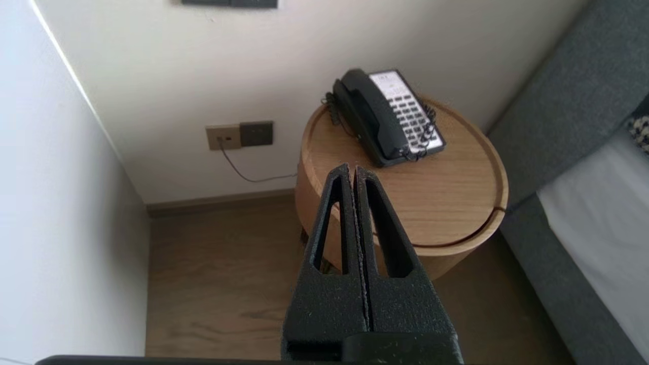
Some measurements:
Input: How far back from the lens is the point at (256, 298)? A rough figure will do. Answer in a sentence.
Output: In this image, the depth of the point at (256, 298) is roughly 103 centimetres.
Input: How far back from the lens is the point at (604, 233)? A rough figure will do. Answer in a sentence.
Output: In this image, the depth of the point at (604, 233) is roughly 81 centimetres.
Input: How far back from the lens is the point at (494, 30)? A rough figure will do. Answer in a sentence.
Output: In this image, the depth of the point at (494, 30) is roughly 81 centimetres.
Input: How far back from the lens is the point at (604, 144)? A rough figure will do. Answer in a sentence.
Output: In this image, the depth of the point at (604, 144) is roughly 81 centimetres.
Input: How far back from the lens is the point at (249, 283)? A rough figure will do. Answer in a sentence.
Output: In this image, the depth of the point at (249, 283) is roughly 105 centimetres.
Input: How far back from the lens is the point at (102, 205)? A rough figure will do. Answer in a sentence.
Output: In this image, the depth of the point at (102, 205) is roughly 71 centimetres.
